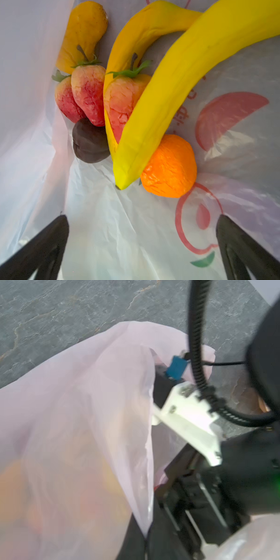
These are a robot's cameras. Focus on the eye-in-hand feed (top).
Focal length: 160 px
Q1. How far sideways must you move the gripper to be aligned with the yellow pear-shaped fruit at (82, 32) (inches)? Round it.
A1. Left 3 in.

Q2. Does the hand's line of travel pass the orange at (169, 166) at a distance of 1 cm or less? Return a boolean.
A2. False

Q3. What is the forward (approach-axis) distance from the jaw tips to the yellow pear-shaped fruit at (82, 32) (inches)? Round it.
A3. 6 in.

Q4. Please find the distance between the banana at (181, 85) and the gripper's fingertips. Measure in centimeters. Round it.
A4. 9 cm.

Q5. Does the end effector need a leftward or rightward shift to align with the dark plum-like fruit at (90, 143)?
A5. Left.

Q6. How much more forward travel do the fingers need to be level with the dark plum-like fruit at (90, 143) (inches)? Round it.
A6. 4 in.

